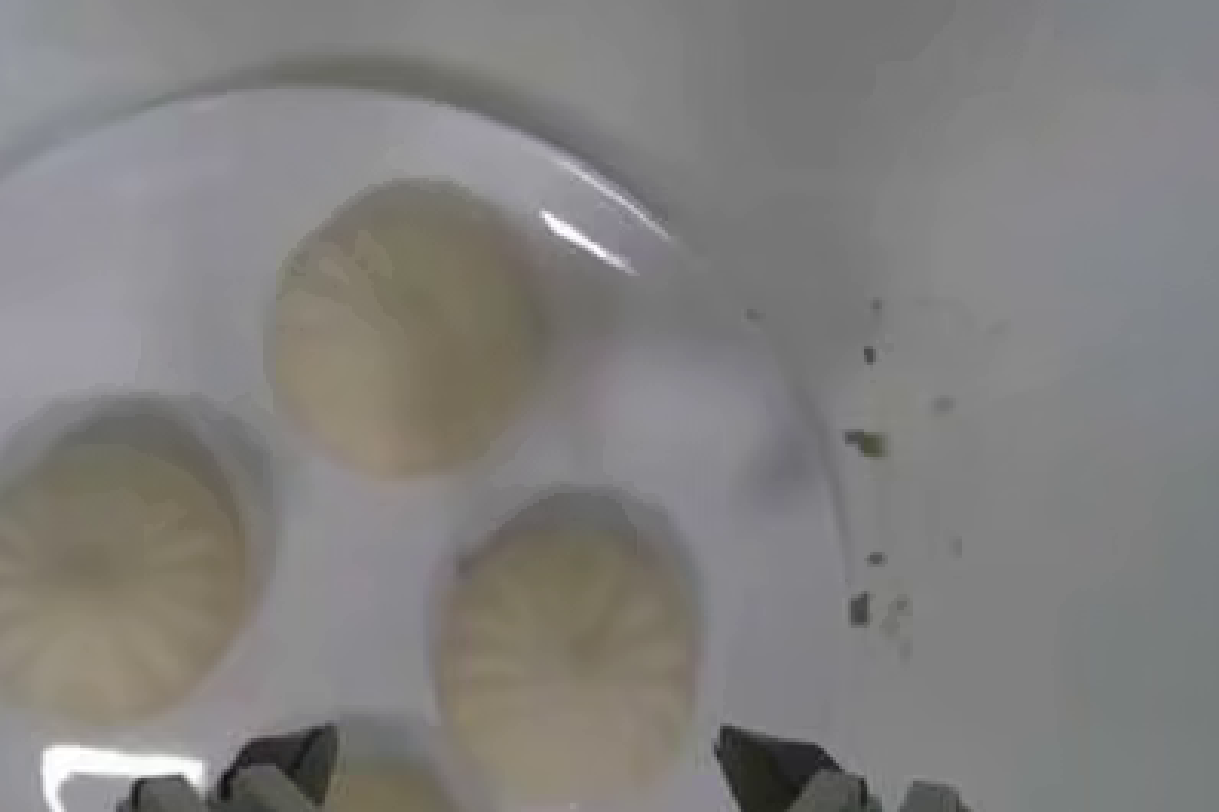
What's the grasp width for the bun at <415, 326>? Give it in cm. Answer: 7.6
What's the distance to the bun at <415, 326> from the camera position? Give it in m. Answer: 0.289
